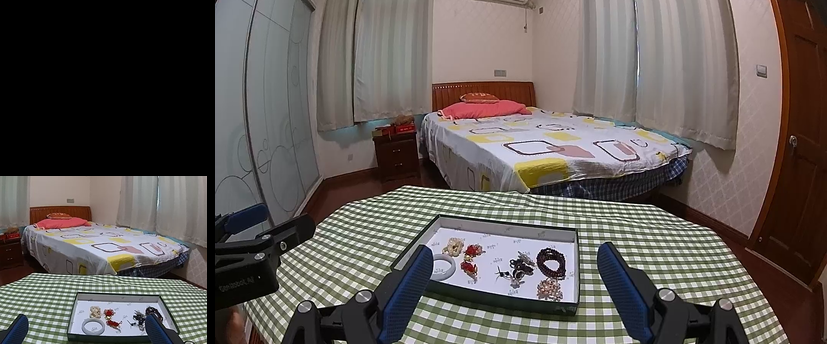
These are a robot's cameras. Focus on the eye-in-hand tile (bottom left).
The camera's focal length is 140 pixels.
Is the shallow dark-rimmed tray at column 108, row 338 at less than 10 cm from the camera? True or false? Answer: False
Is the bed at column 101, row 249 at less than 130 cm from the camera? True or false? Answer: True
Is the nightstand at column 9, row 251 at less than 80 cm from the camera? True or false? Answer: False
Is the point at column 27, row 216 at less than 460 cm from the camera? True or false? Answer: True
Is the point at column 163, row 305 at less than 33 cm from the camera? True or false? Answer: False
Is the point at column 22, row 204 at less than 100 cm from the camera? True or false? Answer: False
